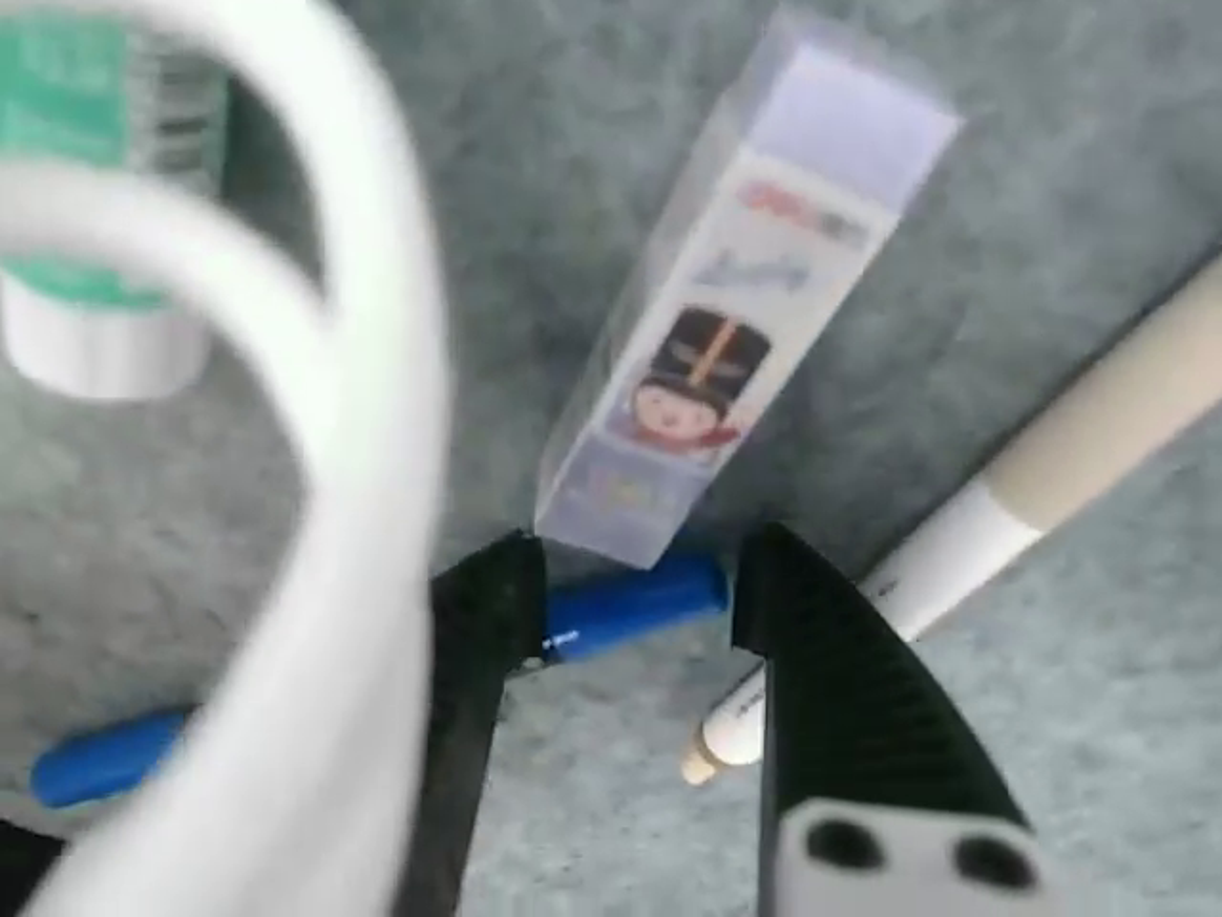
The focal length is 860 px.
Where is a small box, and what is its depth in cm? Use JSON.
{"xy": [812, 153], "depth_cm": 7.2}
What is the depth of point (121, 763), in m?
0.155
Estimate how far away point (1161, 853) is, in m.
0.168
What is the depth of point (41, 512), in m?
0.129
